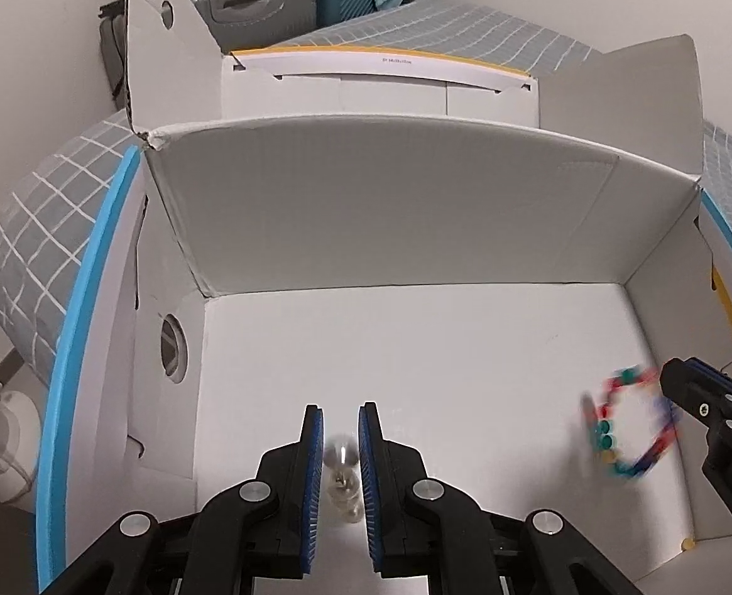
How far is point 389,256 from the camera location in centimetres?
22.0

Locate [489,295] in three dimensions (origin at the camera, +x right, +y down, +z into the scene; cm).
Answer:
(8.2, -0.2, 25.0)

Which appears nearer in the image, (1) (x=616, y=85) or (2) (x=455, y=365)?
(2) (x=455, y=365)

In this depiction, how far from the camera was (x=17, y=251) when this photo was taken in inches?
9.75

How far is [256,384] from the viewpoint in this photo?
199mm

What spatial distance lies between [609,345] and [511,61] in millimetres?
740

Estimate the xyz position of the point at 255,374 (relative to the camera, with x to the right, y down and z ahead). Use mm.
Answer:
(-60, 42, 202)

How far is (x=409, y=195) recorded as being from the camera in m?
0.18

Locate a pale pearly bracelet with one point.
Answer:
[345,484]

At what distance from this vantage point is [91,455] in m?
0.08

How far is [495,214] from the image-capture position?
0.20m

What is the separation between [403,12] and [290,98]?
2.493ft

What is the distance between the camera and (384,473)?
0.08 metres

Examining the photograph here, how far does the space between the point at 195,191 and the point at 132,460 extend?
0.387 ft

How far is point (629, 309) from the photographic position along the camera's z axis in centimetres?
26.0

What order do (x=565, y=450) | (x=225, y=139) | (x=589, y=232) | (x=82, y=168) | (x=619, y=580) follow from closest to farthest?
(x=619, y=580), (x=225, y=139), (x=565, y=450), (x=589, y=232), (x=82, y=168)

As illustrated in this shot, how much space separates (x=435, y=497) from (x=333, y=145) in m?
0.14

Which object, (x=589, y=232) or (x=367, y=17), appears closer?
(x=589, y=232)
